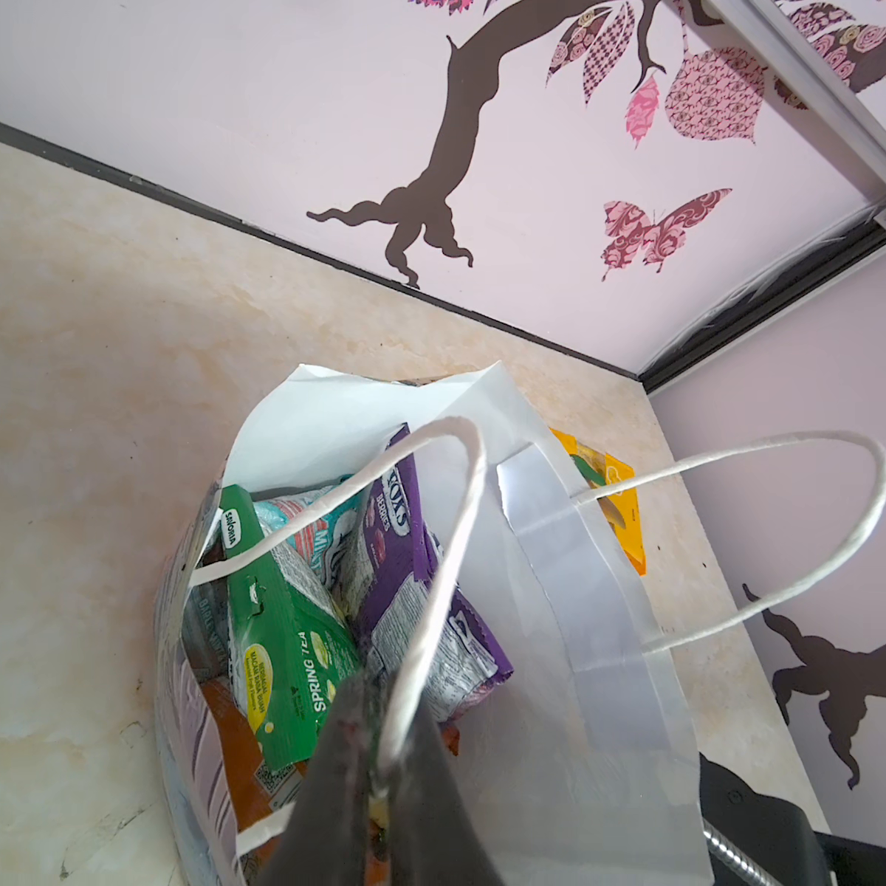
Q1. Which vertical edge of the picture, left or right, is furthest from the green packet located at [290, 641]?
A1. Right.

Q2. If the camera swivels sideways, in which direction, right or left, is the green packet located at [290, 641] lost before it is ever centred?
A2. Right.

